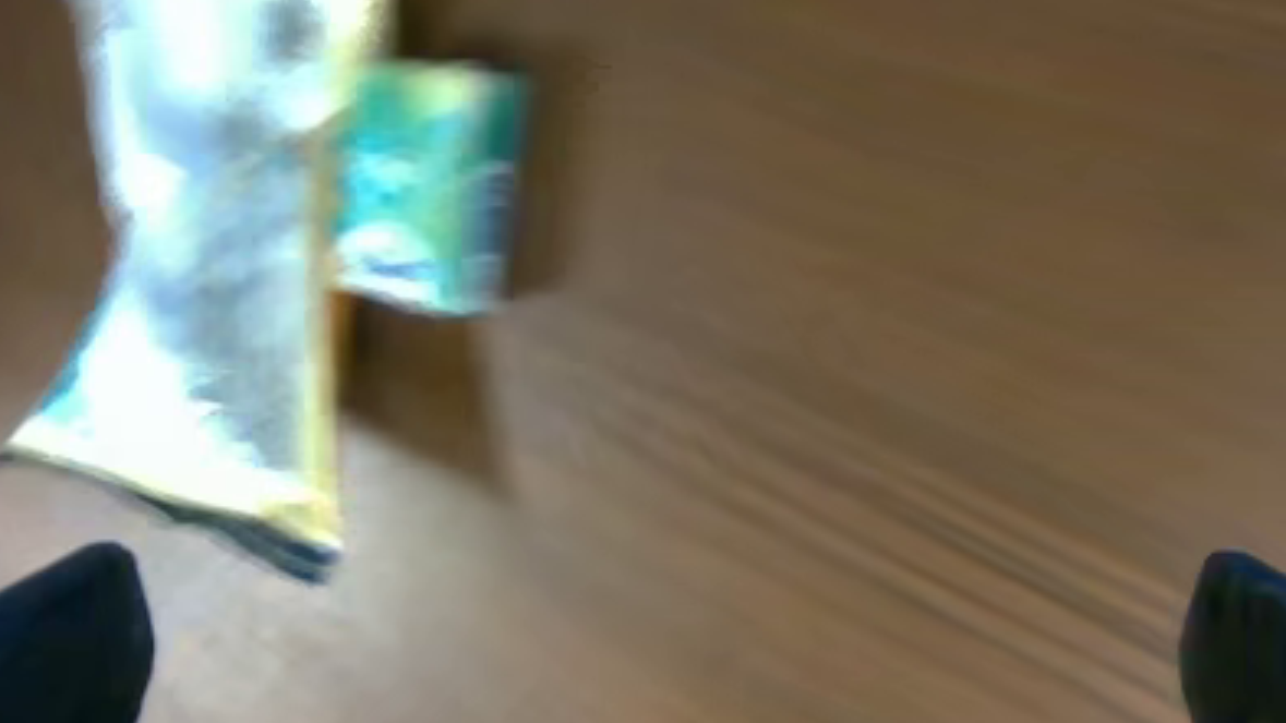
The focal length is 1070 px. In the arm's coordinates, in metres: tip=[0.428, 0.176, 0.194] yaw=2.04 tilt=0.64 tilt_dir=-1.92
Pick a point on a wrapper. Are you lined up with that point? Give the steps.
Wrapper: pixel (230, 1)
Going straight down, the gripper lands at: (1019, 367)
Offset right in the picture ≈ -0.246 m
Offset up in the picture ≈ 0.112 m
Picture right, in the arm's axes = (cos(yaw), sin(yaw)) = (cos(2.04), sin(2.04)) = (-0.452, 0.892)
Picture up, in the arm's axes = (-sin(yaw), cos(yaw)) = (-0.892, -0.452)
Move = offset right × picture right + offset up × picture up = -0.246 × (-0.452, 0.892) + 0.112 × (-0.892, -0.452) = (0.011, -0.270) m
New position = tip + move = (0.428, 0.176) + (0.011, -0.270) = (0.439, -0.094) m
Distance to move = √(0.011² + (-0.270)²) = 0.270 m
Lined up (within 0.02 m)? 0.270 ≥ 0.02, so no
